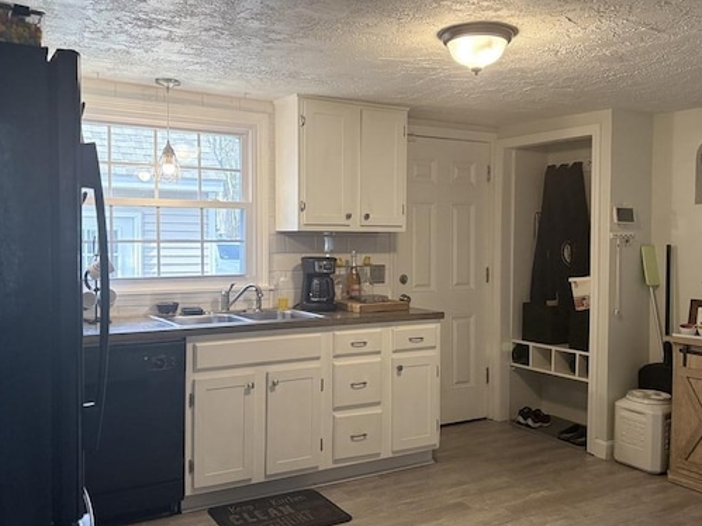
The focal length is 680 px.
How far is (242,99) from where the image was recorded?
4.03 meters

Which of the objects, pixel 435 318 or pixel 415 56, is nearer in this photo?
pixel 415 56

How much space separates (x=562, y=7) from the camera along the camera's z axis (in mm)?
2397

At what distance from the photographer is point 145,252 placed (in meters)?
3.87

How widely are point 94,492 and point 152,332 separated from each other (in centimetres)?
77

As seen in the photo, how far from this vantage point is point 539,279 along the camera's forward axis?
5.10m

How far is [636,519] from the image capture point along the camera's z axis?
3389 mm

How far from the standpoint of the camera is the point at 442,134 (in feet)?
16.1

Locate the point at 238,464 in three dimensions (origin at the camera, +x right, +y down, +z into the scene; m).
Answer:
(-0.57, 1.03, 3.45)

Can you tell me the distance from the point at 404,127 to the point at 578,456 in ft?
7.80

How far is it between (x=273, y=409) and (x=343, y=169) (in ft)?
4.82

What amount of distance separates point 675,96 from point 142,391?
332 cm

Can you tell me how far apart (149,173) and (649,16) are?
264cm

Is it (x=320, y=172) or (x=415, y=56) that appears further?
(x=320, y=172)

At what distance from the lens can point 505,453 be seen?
438 centimetres

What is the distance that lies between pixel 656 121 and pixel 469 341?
1993 millimetres

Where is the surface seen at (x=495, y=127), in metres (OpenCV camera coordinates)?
(1.08, -1.01, 5.07)

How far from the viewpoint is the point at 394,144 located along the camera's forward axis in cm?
425

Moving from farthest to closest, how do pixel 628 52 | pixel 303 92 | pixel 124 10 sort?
1. pixel 303 92
2. pixel 628 52
3. pixel 124 10

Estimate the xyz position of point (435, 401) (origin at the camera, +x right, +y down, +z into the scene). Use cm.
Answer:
(51, 84, 414)

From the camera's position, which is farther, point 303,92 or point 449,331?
point 449,331

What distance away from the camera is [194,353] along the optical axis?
10.9 feet

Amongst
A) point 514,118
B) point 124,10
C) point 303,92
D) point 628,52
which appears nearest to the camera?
point 124,10
